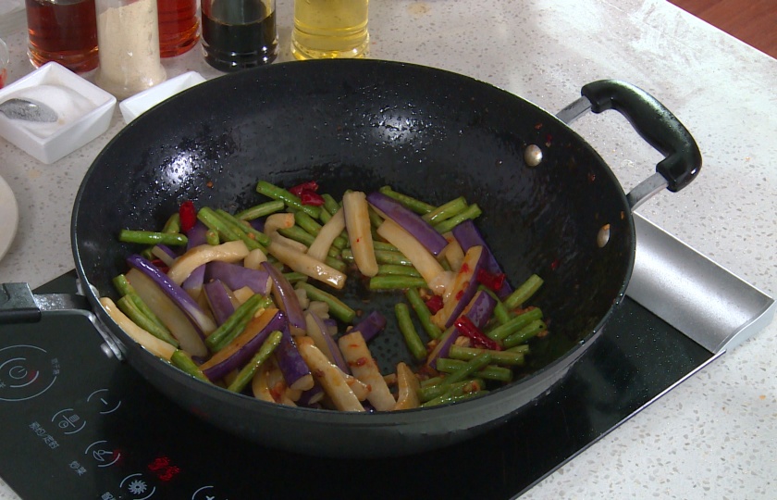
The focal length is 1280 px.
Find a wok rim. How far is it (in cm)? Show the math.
Position in the image: (366, 416)
Endpoints: (70, 226), (602, 328)
Apparent size = √((602 - 70)² + (328 - 226)²) = 542 px
Physical size ≈ 27.8 cm
Depth = focal length · physical size / apparent size = 1280 · 27.8 / 542 = 65.7 cm
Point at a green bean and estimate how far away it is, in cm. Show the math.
Position in the image: (495, 355)
Endpoints: (449, 351), (524, 359)
Apparent size = √((524 - 449)² + (359 - 351)²) = 75 px
Physical size ≈ 4.6 cm
Depth = focal length · physical size / apparent size = 1280 · 4.6 / 75 = 78.5 cm
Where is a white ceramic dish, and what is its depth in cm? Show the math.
Position in the image: (157, 94)
Endpoints: (121, 113), (200, 74)
Apparent size = √((200 - 121)² + (113 - 74)²) = 88 px
Physical size ≈ 6.3 cm
Depth = focal length · physical size / apparent size = 1280 · 6.3 / 88 = 91.6 cm
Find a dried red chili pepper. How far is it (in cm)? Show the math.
Position in the image: (474, 333)
Endpoints: (456, 319), (500, 350)
Apparent size = √((500 - 456)² + (350 - 319)²) = 54 px
Physical size ≈ 3.4 cm
Depth = focal length · physical size / apparent size = 1280 · 3.4 / 54 = 80.6 cm
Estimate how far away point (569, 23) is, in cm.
107.5
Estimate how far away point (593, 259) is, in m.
0.814
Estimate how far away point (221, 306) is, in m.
0.794
